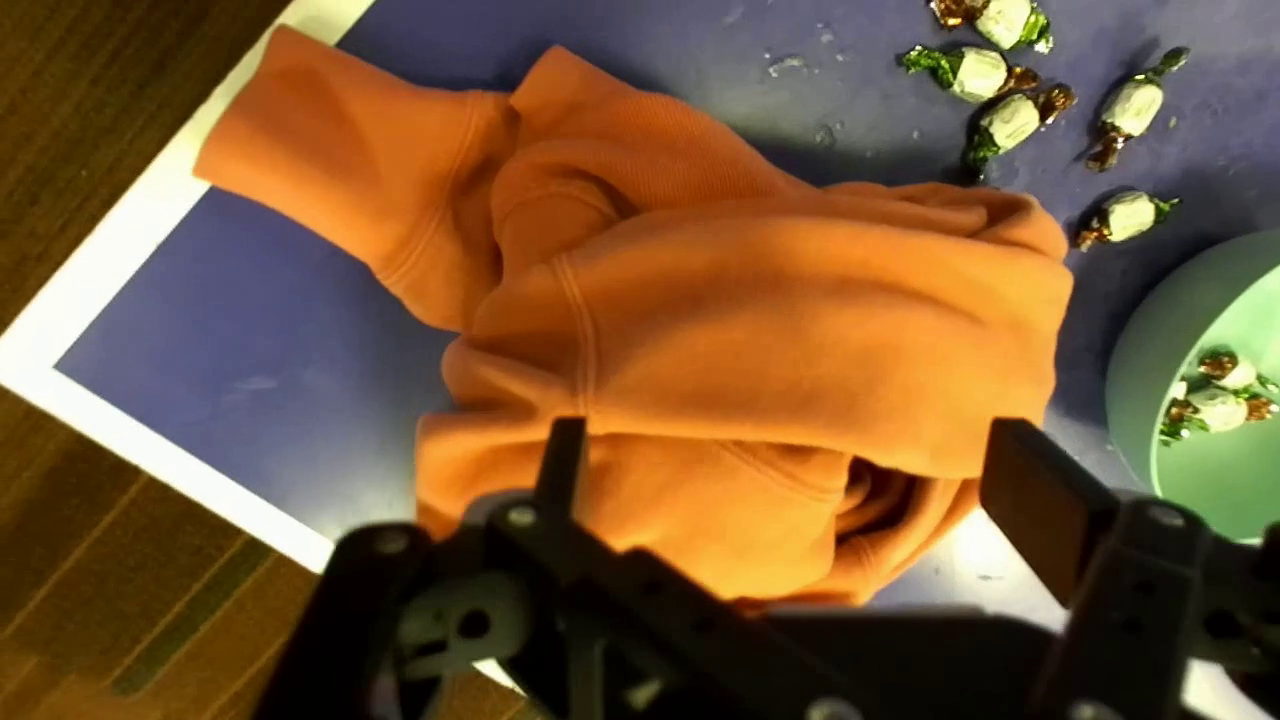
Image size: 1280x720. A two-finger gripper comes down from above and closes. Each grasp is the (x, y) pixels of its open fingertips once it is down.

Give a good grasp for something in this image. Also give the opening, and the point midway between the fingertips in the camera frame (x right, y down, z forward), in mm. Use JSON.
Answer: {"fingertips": [[1097, 87], [1156, 127]], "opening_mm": 41, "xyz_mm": [226, -120, 345]}

